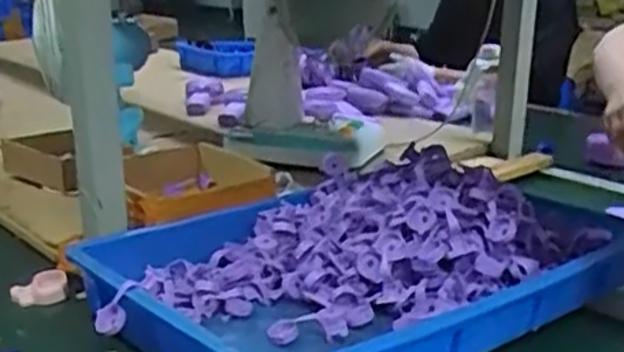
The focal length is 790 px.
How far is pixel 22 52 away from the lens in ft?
6.403

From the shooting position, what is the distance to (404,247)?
82.7 cm

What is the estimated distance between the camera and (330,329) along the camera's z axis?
0.764 m

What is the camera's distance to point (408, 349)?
2.162 ft

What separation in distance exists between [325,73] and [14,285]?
3.832 ft

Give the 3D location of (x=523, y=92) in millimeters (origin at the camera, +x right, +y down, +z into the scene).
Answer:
(374, -147, 1417)

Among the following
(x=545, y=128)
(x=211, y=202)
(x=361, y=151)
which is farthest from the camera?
(x=545, y=128)

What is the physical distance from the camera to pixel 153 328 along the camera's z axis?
0.721 m

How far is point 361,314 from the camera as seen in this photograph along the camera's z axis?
802 millimetres

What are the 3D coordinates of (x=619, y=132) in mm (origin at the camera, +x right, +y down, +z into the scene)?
(487, -69, 1272)

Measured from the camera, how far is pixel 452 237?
32.29 inches

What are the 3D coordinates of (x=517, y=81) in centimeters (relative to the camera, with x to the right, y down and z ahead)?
(35.8, -16.4, 139.4)

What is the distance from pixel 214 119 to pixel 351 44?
50.0 cm

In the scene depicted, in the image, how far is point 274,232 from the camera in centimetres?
91.9

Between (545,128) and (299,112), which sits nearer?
(299,112)

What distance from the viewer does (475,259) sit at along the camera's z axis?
2.644 ft

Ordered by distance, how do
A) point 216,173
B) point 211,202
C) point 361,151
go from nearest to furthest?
point 211,202 → point 216,173 → point 361,151

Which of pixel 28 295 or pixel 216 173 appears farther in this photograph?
pixel 216 173

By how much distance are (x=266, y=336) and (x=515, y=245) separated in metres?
0.281

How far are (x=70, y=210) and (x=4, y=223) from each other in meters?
0.095

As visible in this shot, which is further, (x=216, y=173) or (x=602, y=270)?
(x=216, y=173)

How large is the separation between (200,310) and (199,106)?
0.860 m

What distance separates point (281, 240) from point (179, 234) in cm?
11.5
